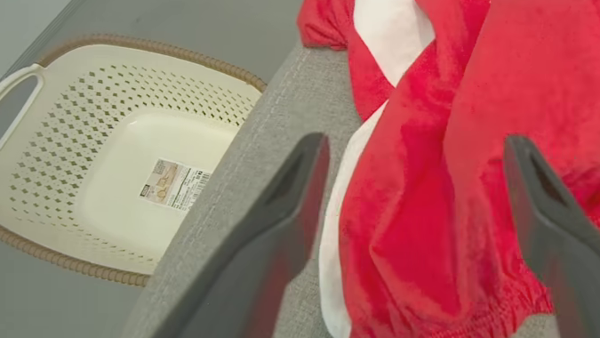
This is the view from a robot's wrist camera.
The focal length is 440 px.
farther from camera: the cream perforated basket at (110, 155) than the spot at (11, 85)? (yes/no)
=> yes
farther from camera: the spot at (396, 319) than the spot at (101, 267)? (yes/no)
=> no
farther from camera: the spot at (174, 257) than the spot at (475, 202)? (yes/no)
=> yes
